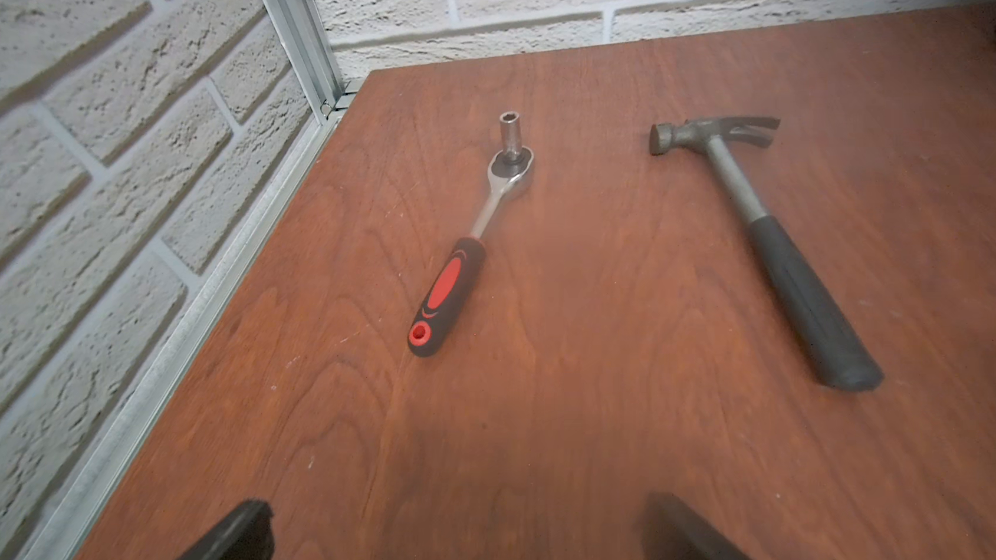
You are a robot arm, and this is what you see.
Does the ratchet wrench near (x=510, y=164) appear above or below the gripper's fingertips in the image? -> above
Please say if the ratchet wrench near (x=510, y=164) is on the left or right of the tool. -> right
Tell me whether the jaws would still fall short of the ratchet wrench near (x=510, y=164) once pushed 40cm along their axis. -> no
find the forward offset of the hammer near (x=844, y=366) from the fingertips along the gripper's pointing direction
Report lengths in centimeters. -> 5.8cm
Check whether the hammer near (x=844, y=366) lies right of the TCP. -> yes
